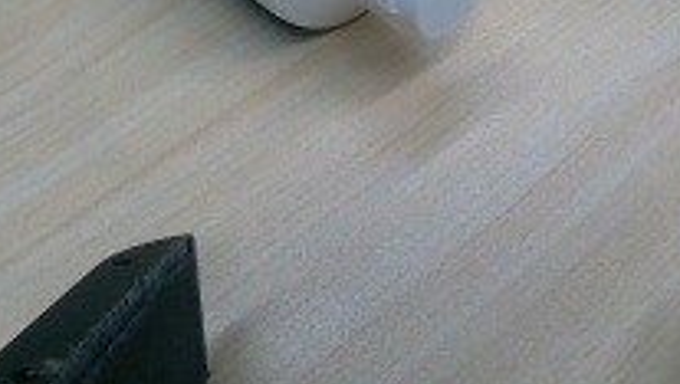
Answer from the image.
**Question:** What's the z-distance of the spot at (77, 152) from the camera? Give it in inches. Format: JSON
**Answer:** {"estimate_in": 5.2}

**Question:** What's the z-distance of the spot at (133, 349) from the camera? Give it in inches. Format: JSON
**Answer:** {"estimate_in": 2.9}

**Question:** What's the z-distance of the spot at (431, 208) from the camera? Give it in inches. Format: JSON
**Answer:** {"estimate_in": 4.7}

